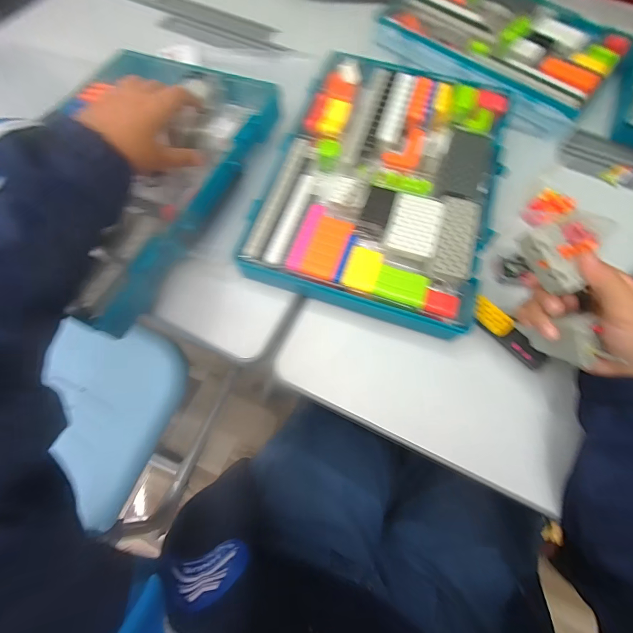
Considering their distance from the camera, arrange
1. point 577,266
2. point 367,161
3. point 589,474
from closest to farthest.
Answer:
point 577,266 → point 589,474 → point 367,161

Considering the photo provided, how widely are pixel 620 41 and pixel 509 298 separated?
1.699 feet

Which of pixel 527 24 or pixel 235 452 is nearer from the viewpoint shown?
pixel 527 24

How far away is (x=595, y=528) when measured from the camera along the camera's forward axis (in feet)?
0.890

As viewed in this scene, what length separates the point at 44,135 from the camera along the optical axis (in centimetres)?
23.3

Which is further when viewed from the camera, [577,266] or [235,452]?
[235,452]

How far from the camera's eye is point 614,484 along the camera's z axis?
0.862 ft

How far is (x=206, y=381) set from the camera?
93.9cm

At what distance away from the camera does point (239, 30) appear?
566mm

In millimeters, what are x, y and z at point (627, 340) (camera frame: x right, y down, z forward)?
(238, 18, 245)

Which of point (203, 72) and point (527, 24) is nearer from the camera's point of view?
point (203, 72)

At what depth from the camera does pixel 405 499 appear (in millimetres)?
449

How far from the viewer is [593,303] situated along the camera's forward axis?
0.256 m

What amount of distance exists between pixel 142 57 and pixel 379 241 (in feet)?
1.348

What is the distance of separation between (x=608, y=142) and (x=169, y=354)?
797 mm

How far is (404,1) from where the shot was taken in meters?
0.533

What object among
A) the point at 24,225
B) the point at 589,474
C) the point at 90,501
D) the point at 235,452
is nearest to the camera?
the point at 24,225

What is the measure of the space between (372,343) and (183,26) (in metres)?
0.643

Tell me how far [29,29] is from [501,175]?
2.695 ft

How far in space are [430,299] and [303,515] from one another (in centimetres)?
30.3

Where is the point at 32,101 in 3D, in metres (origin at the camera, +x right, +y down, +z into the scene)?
(-0.510, -0.385, 0.575)

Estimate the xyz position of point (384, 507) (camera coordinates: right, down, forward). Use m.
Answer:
(0.095, 0.264, 0.444)

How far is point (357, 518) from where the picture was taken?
0.420 meters
